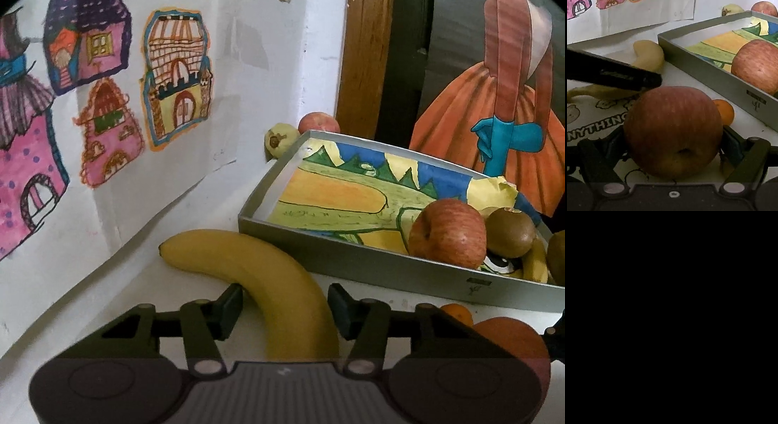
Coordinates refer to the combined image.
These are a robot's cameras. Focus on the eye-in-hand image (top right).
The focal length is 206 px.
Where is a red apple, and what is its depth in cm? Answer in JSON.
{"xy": [673, 132], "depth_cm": 10.5}
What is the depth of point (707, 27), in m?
0.363
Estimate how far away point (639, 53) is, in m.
0.291
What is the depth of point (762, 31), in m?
0.395
